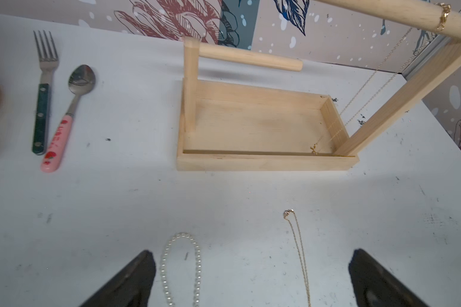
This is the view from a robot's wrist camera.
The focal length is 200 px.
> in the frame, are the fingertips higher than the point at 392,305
Yes.
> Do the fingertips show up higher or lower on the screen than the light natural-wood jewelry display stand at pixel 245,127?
Lower.
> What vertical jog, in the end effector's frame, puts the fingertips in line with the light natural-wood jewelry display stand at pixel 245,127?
5.2 cm down.
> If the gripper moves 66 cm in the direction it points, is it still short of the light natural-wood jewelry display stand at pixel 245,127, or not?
No.
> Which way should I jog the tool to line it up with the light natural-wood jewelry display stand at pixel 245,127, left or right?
left
